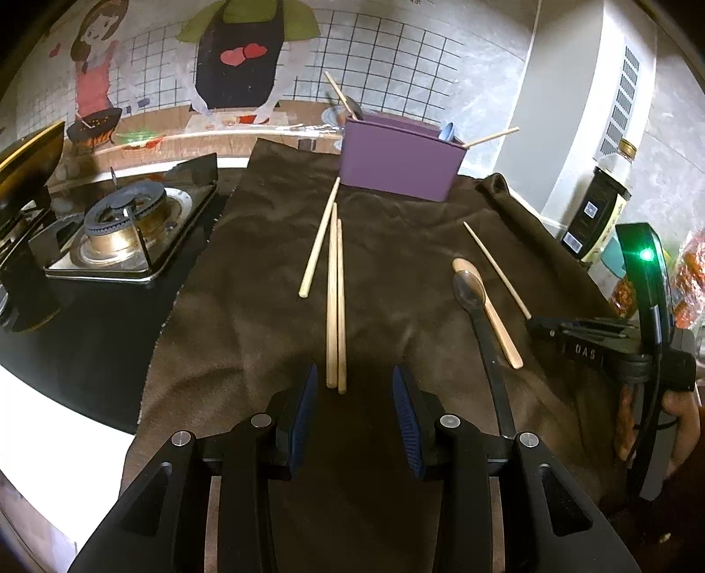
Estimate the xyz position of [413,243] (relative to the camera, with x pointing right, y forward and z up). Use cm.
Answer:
(6.9, 30.0, 6.2)

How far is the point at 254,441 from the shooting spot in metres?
0.067

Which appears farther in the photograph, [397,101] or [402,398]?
[397,101]

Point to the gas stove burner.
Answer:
[124, 220]

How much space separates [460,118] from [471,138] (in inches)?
1.95

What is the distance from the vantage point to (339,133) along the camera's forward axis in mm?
437

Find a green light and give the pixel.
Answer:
(645, 254)

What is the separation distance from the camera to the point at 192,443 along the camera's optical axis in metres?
0.063

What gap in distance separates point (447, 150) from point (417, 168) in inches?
2.13

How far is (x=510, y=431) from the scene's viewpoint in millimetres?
151

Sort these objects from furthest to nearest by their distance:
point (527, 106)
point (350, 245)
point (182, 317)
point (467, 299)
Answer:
point (527, 106) → point (350, 245) → point (467, 299) → point (182, 317)

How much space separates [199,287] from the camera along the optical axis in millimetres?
186

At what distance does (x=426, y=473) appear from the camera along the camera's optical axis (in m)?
0.061

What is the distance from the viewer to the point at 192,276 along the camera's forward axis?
0.633 ft

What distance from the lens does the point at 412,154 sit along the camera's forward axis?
0.344 meters

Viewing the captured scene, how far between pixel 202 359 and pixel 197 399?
0.028 meters

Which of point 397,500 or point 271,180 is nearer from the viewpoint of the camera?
point 397,500

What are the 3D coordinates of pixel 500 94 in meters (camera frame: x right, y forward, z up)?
(0.297, 0.370, 0.410)

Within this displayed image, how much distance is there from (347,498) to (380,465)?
2.7cm
